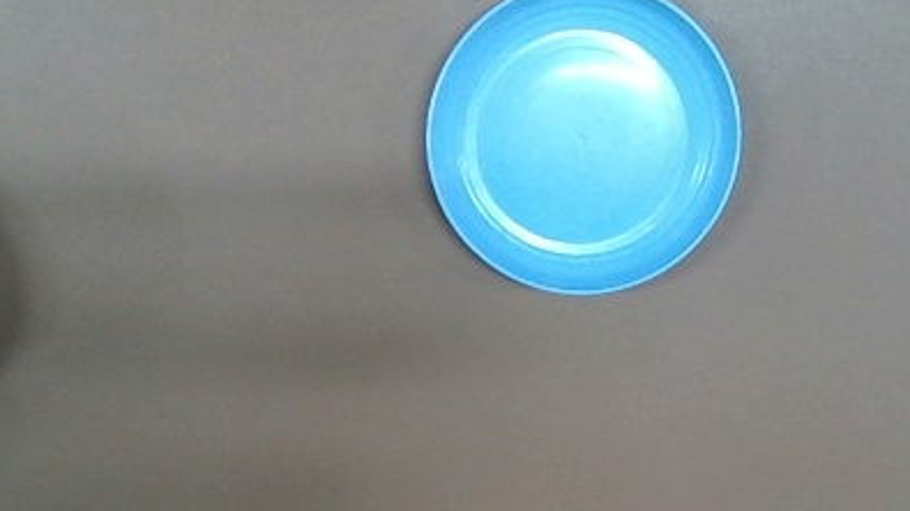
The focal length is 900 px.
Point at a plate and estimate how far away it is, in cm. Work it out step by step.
Position in the image: (584, 116)
Edges: (427, 136), (740, 136)
Size in pixels = 740 − 427 = 313 px
True size ≈ 19.6 cm
Distance from the camera = focal length × true size ÷ size in pixels = 900 × 19.6 ÷ 313 = 56.4 cm
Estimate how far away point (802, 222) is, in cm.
58.7
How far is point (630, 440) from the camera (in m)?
0.626
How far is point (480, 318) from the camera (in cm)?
61.0
